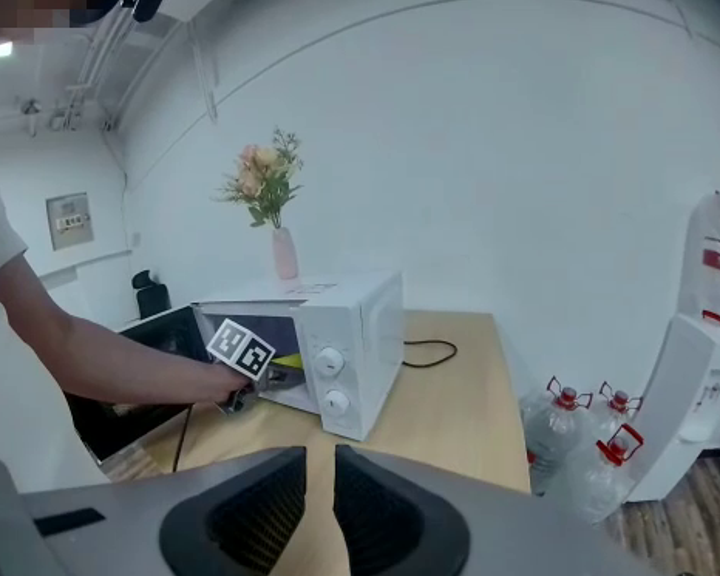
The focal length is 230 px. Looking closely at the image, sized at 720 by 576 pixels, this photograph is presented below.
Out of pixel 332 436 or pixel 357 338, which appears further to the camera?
pixel 332 436

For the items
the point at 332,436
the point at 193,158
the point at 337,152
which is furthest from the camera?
the point at 193,158

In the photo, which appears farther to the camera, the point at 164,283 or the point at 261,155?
the point at 164,283

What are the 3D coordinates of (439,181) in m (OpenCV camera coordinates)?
(0.308, -0.411, 0.880)

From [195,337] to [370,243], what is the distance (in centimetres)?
77.3

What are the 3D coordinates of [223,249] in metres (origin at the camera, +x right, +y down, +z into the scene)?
(-0.907, -0.290, 1.421)

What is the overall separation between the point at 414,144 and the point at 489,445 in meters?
0.990

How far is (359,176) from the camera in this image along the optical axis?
98.2 cm

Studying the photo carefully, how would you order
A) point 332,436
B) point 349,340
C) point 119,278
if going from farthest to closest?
point 119,278, point 332,436, point 349,340

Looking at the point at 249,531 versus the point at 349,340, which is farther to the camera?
the point at 349,340

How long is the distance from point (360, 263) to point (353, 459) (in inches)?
39.26

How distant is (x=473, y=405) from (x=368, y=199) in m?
0.851

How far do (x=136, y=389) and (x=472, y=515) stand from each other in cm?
38.9

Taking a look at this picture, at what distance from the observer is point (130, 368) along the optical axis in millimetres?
213

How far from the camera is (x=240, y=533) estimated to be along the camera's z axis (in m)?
0.042

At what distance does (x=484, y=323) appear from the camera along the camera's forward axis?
0.803 m

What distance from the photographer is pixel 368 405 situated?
345 mm

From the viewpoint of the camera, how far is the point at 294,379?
1.527 ft

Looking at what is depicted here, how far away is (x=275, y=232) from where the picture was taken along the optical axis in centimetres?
54.1

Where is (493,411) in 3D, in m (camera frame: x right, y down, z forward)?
(0.269, 0.227, 0.392)

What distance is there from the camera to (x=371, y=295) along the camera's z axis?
1.130 feet

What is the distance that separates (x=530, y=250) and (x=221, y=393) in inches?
41.25

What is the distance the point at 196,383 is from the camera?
285 mm
